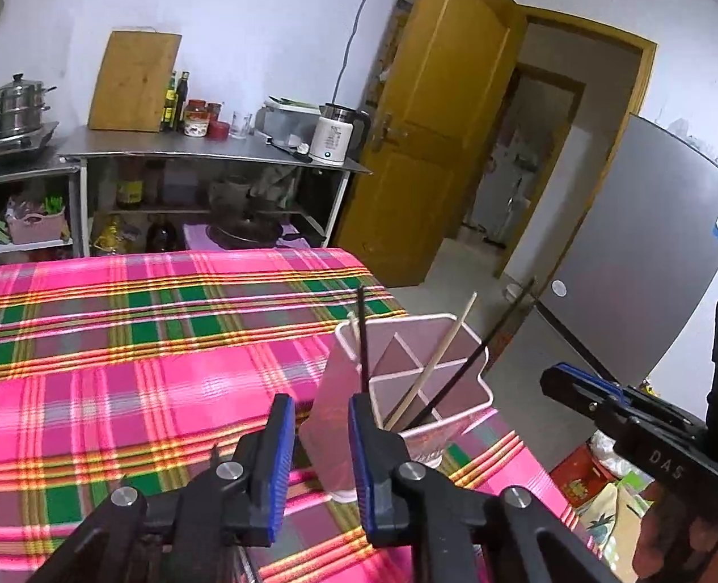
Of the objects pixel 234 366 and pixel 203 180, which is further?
pixel 203 180

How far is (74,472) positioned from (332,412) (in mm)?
246

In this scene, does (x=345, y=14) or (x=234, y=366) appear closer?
(x=234, y=366)

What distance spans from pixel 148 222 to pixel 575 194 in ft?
9.774

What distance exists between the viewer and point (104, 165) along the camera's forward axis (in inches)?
40.52

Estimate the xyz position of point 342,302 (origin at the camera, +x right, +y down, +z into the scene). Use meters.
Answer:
(-0.026, 0.018, 0.567)

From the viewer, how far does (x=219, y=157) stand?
1040 millimetres

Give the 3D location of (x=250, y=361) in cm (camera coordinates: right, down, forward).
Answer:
(-12.7, 8.2, 39.1)

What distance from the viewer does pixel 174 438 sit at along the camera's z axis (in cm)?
27.4

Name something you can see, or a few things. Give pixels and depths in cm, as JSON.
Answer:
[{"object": "pink-and-green plaid cloth", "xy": [101, 371], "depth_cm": 29.3}]

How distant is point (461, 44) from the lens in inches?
52.92

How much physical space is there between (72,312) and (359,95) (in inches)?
68.80

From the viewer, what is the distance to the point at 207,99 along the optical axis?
126.4 cm

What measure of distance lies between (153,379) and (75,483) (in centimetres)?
14.7

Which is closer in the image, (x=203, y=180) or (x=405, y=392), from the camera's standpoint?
(x=405, y=392)

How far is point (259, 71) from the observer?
51.70 inches

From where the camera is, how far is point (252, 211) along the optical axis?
1.462 m

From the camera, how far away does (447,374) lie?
1.059 ft
